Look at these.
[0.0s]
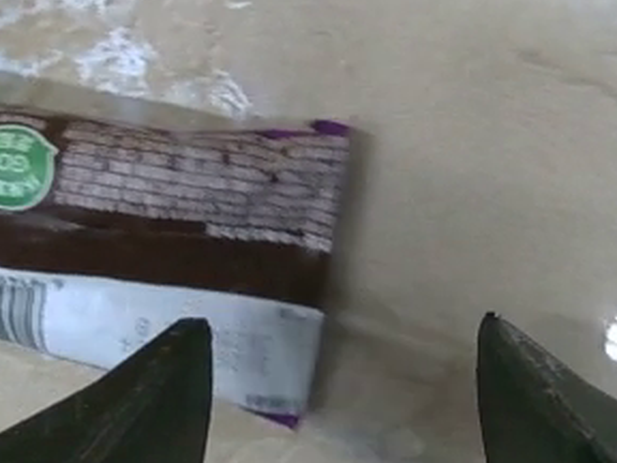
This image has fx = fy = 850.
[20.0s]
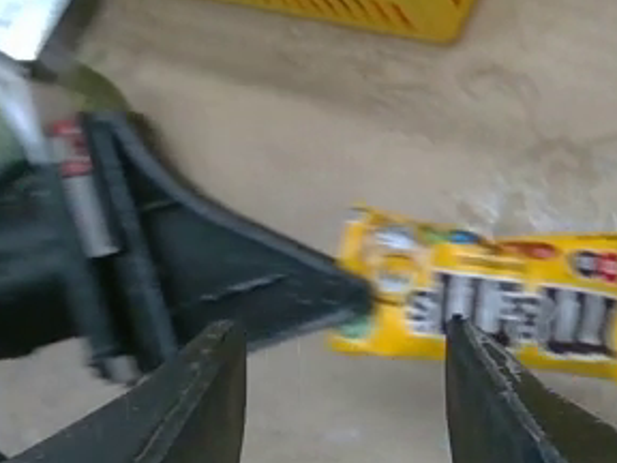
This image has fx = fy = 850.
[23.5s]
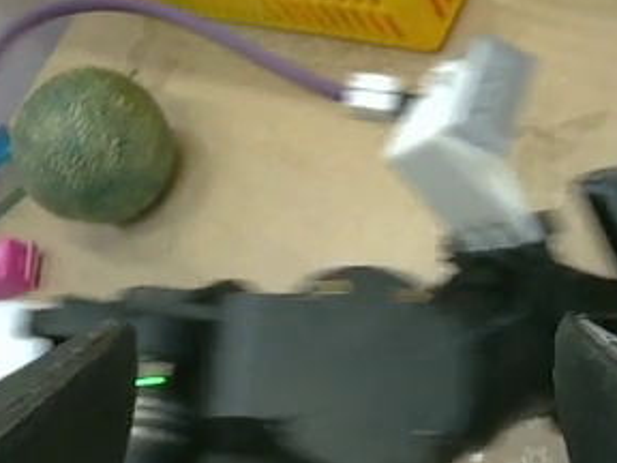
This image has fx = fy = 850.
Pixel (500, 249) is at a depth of 30.6 cm.
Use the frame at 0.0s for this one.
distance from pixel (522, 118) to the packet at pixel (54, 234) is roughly 8.9 cm
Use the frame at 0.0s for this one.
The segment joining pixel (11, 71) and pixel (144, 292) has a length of 5.6 cm.
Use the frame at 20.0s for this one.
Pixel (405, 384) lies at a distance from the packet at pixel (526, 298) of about 16.7 cm.
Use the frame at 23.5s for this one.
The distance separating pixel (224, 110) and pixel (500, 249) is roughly 43.4 cm.
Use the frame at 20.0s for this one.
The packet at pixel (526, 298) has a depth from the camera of 30.2 cm.
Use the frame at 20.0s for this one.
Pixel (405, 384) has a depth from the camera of 45.7 cm.
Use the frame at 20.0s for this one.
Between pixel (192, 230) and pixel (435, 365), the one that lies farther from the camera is pixel (435, 365).
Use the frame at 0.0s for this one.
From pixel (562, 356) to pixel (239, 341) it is 6.4 cm.
